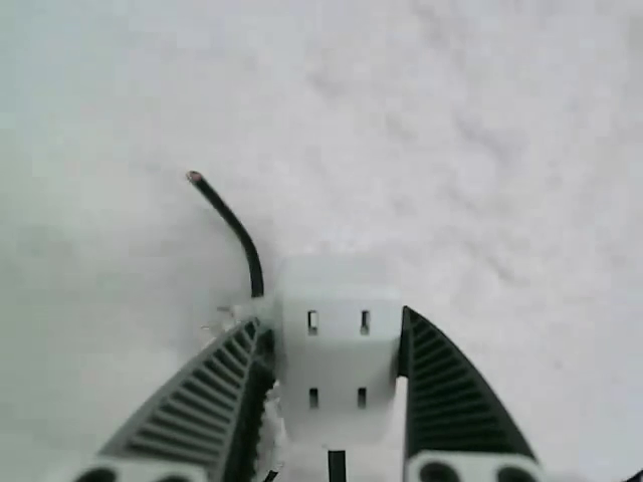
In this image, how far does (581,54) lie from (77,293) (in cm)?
18.5

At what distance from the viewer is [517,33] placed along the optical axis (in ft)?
0.421

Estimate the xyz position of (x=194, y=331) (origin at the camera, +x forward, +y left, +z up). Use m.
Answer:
(0.183, 0.047, -0.039)

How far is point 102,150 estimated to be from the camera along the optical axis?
142mm

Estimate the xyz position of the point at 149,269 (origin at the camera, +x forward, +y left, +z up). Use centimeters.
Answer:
(16.6, 5.9, -1.3)

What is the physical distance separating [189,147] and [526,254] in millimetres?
126

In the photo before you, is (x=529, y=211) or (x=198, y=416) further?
(x=529, y=211)

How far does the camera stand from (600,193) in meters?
0.158

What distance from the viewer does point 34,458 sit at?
0.214m

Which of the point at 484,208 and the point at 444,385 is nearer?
the point at 444,385

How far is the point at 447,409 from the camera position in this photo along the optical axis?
0.090m

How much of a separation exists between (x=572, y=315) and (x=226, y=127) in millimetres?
158

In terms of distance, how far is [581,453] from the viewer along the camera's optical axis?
0.814 feet

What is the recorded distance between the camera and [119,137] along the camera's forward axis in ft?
0.459

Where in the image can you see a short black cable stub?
(241, 233)

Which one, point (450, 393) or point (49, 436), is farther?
point (49, 436)

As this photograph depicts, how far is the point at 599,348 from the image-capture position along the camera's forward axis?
20.4 centimetres

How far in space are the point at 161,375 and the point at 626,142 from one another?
194 millimetres
